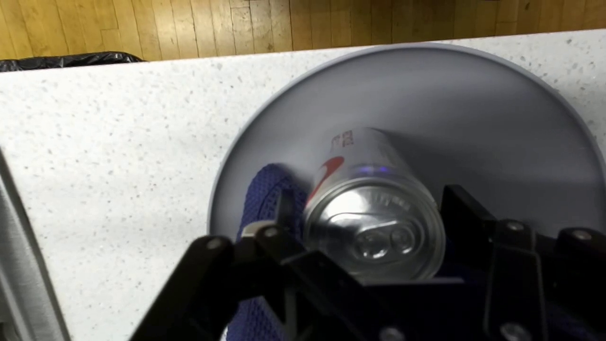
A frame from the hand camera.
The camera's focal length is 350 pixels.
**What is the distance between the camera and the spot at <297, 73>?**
8.6 inches

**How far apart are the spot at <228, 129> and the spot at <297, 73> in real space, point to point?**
2.3 inches

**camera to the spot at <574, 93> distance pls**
8.4 inches

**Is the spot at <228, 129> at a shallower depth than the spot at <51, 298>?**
Yes

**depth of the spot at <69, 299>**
11.2 inches

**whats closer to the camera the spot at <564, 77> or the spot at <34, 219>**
The spot at <564, 77>

